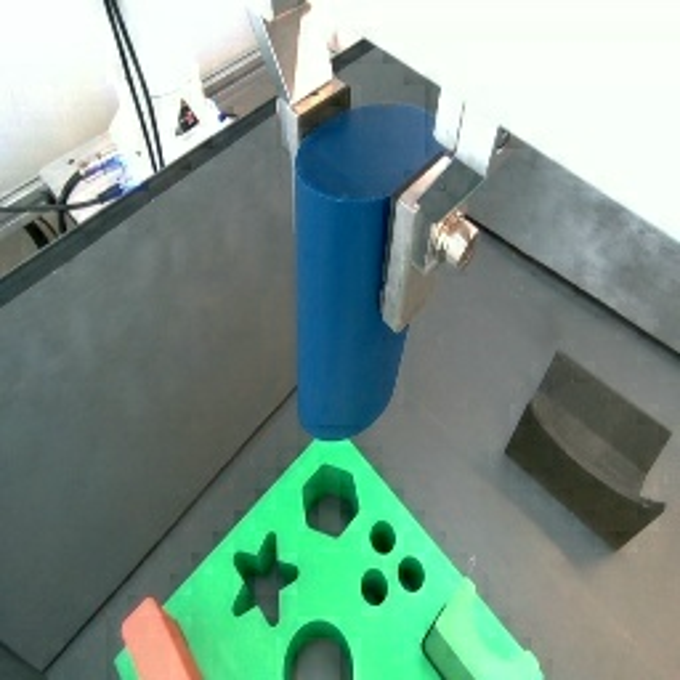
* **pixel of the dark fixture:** (x=593, y=444)
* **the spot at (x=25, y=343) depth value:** 0.34m
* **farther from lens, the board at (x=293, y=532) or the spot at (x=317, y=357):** The board at (x=293, y=532)
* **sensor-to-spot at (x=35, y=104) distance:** 0.68m
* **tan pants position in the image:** Not in the image
